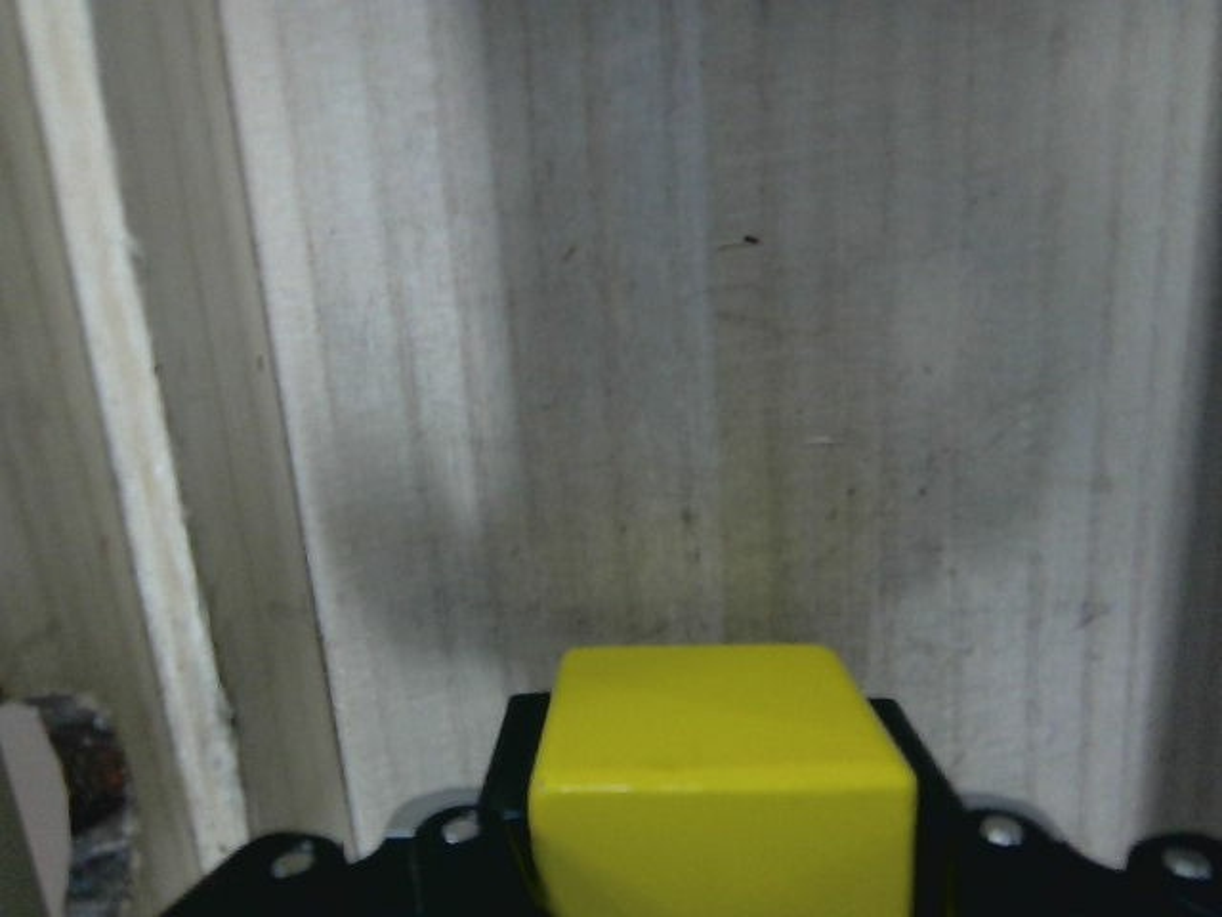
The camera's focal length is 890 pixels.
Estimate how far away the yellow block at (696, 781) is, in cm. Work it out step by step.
True size ≈ 5.0 cm
Opposite edges: (533, 781), (915, 781)
Size in pixels = 915 - 533 = 382 px
Depth = focal length × true size / size in pixels = 890 × 5.0 / 382 = 11.6 cm
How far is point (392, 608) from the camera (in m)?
0.16
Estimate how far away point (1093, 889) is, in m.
0.10
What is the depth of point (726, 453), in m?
0.16
